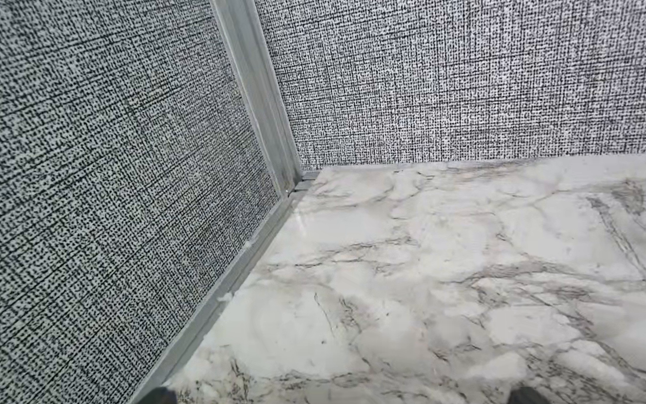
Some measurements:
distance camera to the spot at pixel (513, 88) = 40.9cm
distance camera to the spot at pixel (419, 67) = 44.0cm
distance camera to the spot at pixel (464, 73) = 42.3cm
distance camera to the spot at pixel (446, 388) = 21.8cm
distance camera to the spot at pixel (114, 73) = 33.6cm
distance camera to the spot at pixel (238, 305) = 32.6cm
